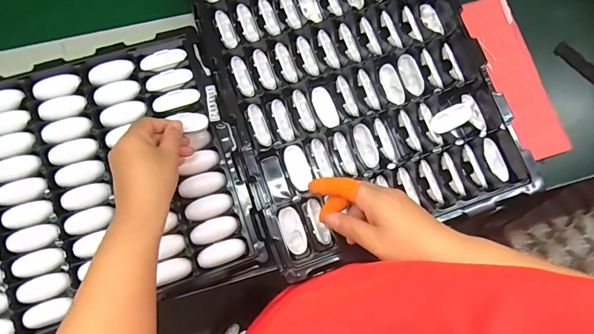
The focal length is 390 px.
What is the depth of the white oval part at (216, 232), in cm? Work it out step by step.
Endpoints: (190, 239), (237, 221)
Real span ≈ 6.6 cm
Span in the image = √((237 - 190)² + (239 - 221)²) = 50 px
Distance from the camera = focal length × real span / span in the image = 390 × 6.6 / 50 = 51.5 cm
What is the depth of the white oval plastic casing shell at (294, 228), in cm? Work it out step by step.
Endpoints: (284, 207), (300, 254)
Real span ≈ 6.2 cm
Span in the image = √((300 - 284)² + (254 - 207)²) = 50 px
Distance from the camera = focal length × real span / span in the image = 390 × 6.2 / 50 = 48.4 cm
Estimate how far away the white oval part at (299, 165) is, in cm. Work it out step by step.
Endpoints: (291, 145), (306, 191)
Real span ≈ 6.2 cm
Span in the image = √((306 - 291)² + (191 - 145)²) = 48 px
Distance from the camera = focal length × real span / span in the image = 390 × 6.2 / 48 = 50.4 cm
